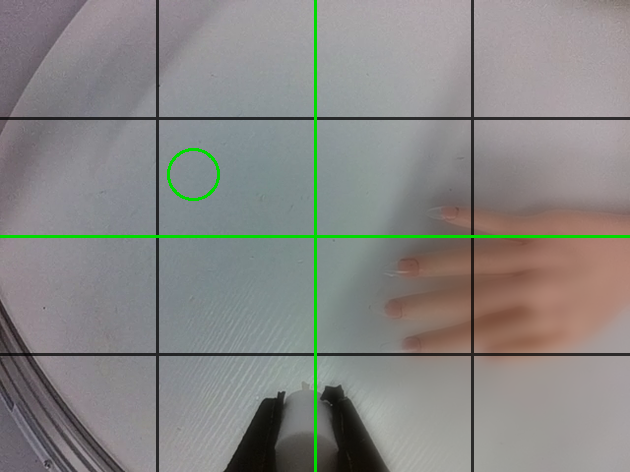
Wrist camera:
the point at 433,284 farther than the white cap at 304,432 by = 129mm
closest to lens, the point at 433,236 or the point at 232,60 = the point at 433,236
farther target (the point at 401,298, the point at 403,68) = the point at 403,68
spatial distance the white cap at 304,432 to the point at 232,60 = 295mm
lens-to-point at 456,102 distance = 217mm
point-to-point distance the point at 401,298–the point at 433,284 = 31mm
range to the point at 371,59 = 239mm
